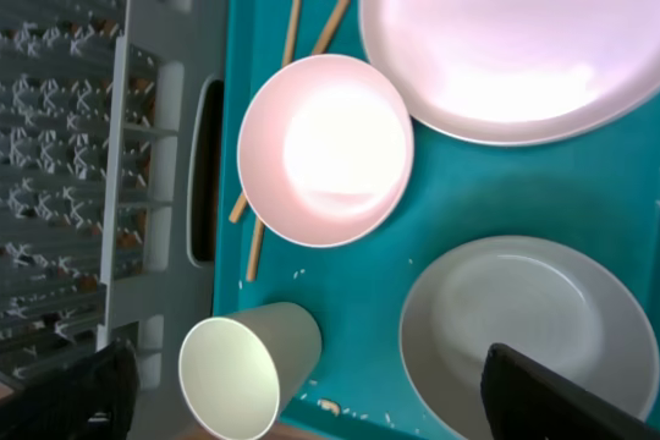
closest to fingertips between the cup and the white bowl at (513,291) = cup
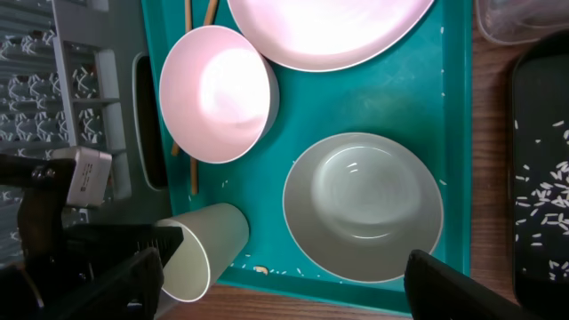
closest to fingertips between the bowl at (218,80) and the cup at (214,226) = cup
